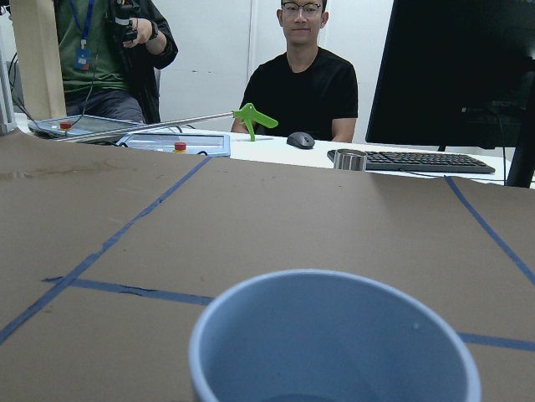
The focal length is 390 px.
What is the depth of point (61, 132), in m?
1.07
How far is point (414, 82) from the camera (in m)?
0.67
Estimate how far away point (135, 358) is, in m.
0.24
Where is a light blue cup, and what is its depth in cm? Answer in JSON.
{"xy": [299, 335], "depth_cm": 14.6}
